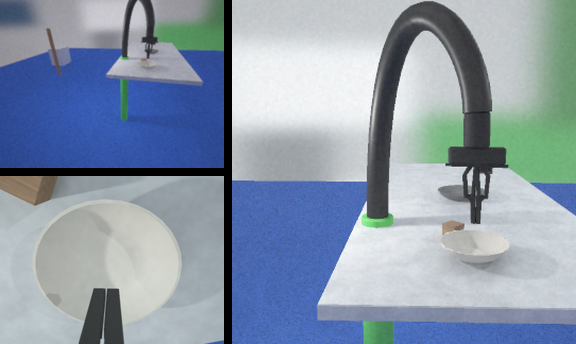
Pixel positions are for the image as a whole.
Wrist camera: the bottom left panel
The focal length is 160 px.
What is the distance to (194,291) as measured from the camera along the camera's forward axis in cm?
21.6

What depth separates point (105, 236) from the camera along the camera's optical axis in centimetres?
17.3

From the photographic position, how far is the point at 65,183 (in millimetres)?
151

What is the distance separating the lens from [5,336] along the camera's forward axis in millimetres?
259

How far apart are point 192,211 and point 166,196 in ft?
0.108

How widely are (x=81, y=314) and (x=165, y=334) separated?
15.3 cm

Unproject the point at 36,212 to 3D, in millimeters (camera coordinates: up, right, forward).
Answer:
(50, -80, 164)

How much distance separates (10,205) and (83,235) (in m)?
0.080

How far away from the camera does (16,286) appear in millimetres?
210

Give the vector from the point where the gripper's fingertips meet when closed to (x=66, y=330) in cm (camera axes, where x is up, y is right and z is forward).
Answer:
(-8.9, -6.9, 13.0)

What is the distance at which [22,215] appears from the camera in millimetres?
165

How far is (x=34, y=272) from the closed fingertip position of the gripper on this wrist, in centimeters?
8.4

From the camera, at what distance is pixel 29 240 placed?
0.587 feet

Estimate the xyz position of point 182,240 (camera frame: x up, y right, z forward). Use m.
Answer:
(0.022, 0.081, 0.180)

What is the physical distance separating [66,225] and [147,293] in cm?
12.3

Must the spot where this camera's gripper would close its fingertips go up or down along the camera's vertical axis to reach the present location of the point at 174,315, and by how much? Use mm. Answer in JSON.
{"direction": "down", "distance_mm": 59}

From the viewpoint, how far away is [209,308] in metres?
0.231

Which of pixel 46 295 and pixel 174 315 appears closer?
pixel 46 295

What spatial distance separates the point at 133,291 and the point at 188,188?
0.130 metres

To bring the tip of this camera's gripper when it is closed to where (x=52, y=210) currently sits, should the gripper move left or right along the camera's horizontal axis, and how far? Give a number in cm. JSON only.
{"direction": "left", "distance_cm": 5.8}

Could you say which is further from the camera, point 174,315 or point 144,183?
point 174,315

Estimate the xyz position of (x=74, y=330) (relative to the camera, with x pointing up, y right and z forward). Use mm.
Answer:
(-116, -61, 254)

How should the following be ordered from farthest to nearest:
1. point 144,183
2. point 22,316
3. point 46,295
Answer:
point 22,316, point 46,295, point 144,183

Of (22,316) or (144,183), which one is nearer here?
(144,183)

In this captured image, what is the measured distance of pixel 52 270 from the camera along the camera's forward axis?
175 millimetres

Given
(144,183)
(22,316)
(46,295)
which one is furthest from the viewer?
(22,316)

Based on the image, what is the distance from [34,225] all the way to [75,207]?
0.069 meters
